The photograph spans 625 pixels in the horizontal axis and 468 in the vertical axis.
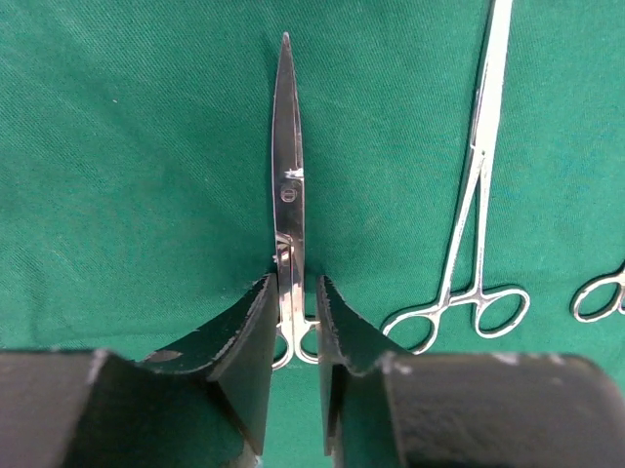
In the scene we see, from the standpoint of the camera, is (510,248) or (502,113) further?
(510,248)

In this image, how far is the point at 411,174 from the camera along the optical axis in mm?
129

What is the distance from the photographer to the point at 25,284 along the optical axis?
0.422 ft

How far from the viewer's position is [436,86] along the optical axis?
0.11 metres

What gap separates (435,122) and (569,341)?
6.14 inches

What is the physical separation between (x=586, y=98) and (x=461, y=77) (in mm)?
46

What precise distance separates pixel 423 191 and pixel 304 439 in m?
0.15

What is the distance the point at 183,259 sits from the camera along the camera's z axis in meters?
0.13

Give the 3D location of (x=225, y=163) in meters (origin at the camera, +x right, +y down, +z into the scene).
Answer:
(-0.026, -0.023, 0.116)

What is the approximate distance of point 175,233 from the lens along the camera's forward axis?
12.7cm

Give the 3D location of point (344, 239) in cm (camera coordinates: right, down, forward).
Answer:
(1.2, 0.0, 13.9)

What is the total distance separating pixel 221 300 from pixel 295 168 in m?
0.06

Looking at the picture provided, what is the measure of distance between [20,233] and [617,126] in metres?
0.20

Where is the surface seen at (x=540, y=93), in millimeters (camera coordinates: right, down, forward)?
(72, -46, 119)

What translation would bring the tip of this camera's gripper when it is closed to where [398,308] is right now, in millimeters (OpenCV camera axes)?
(43, 13, 15)

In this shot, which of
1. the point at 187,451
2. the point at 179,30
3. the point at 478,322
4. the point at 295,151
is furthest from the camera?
the point at 478,322

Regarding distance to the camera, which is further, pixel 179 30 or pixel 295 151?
pixel 295 151

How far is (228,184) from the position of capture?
120 millimetres

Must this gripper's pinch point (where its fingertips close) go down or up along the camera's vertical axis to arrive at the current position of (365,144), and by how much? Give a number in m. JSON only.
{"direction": "up", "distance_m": 0.047}

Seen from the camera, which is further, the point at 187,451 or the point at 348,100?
the point at 348,100

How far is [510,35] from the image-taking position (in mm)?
108

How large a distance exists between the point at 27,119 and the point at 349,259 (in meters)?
0.11

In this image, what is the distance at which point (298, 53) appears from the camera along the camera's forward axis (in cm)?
10.2

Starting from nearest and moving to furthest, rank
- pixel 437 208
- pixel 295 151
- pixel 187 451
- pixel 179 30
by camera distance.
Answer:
pixel 187 451, pixel 179 30, pixel 295 151, pixel 437 208

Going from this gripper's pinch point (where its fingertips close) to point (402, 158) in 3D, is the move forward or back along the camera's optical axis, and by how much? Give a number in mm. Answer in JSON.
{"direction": "back", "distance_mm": 24}

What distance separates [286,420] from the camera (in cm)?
19.4

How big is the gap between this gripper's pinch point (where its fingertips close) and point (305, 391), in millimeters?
67
